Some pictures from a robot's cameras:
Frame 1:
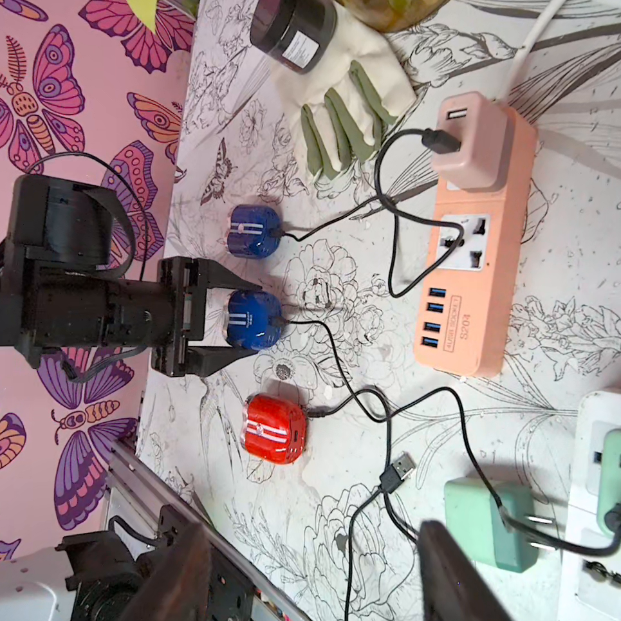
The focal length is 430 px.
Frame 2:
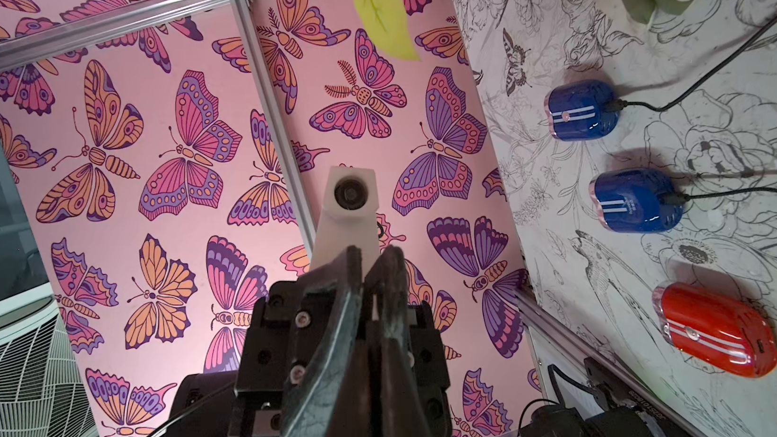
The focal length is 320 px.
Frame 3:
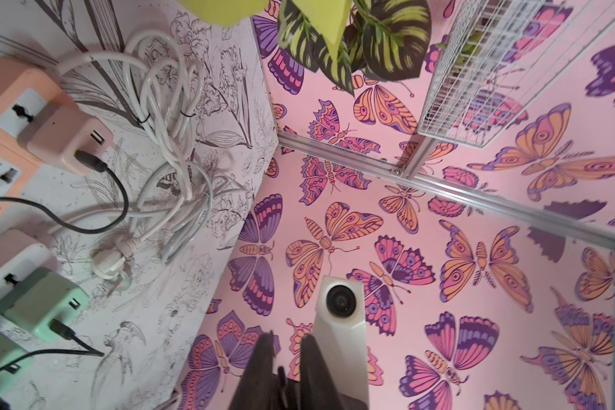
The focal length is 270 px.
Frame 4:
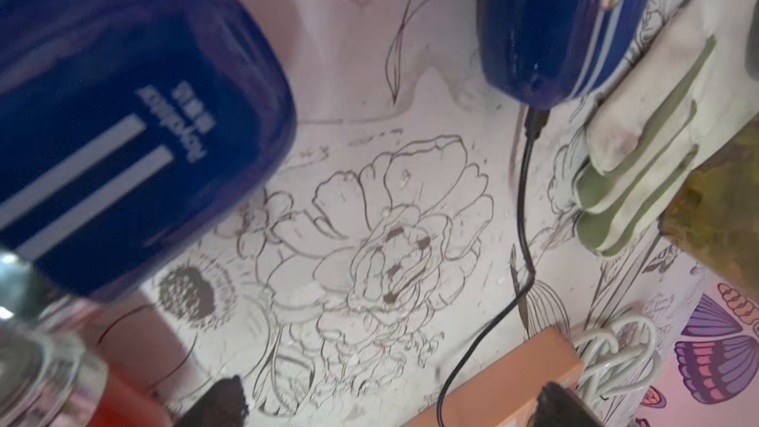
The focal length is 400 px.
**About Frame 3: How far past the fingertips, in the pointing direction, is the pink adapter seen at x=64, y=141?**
12.4cm from the fingertips.

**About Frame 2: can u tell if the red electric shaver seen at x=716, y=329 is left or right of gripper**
Pretty sure it's right.

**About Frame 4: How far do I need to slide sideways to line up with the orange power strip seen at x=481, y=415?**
Probably 5.6cm right.

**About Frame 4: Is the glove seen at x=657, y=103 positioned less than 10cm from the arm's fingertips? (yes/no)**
no

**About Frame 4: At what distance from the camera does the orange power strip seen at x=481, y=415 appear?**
I'd estimate 24.8cm.

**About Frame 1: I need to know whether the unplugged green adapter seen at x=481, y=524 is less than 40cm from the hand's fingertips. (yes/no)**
yes

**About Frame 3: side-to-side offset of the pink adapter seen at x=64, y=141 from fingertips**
It's 15.9cm left.

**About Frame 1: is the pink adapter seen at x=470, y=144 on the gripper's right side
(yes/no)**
yes

